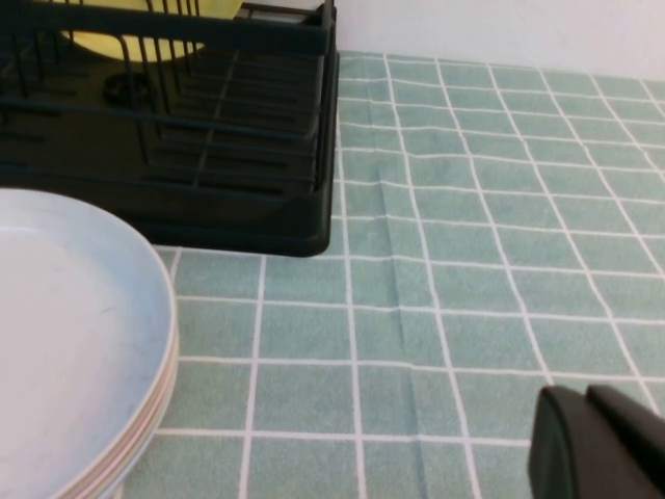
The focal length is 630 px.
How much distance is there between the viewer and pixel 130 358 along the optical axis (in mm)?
277

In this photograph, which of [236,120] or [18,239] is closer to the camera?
[18,239]

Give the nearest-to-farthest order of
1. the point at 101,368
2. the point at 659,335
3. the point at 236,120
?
the point at 101,368, the point at 659,335, the point at 236,120

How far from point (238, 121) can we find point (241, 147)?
44 millimetres

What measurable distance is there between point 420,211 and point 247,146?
12.5 cm

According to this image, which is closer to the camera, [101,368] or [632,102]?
[101,368]

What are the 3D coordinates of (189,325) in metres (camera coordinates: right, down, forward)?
(-0.069, 0.036, 0.322)

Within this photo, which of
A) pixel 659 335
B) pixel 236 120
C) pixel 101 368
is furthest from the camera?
pixel 236 120

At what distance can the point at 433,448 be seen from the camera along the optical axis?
28.2 centimetres

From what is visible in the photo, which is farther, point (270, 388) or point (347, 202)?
point (347, 202)

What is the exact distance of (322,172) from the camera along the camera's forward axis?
0.378 m

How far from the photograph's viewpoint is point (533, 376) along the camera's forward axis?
1.046 ft

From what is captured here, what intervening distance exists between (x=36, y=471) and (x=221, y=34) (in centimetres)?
20.2

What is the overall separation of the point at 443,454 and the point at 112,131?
0.991 feet

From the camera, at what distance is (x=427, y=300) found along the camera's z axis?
352 mm

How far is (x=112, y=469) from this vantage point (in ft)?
0.747

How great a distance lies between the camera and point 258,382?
0.299m

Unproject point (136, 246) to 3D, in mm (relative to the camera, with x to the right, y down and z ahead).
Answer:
(-91, -5, 305)

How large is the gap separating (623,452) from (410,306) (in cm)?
25.9

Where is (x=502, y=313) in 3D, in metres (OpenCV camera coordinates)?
(0.099, 0.032, 0.351)

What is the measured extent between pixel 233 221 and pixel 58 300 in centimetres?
10.2

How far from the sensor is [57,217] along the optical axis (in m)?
0.318

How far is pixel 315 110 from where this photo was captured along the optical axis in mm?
483
